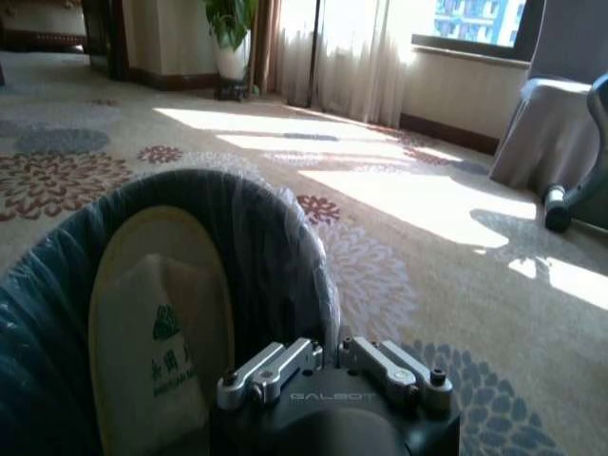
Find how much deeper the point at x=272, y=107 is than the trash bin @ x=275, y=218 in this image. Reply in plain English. Looks like 232.6 cm.
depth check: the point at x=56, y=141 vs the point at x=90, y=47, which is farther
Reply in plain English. The point at x=90, y=47 sits farther back.
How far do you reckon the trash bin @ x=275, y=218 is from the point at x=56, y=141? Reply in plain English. Best guess: 172.5 cm.
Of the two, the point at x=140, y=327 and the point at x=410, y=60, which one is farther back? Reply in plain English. The point at x=410, y=60.
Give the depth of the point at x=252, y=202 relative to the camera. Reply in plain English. It's 22.3 cm away.
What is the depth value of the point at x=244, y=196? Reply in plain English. Roughly 22.5 cm.
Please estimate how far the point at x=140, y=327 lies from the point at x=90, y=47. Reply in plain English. 353.5 cm
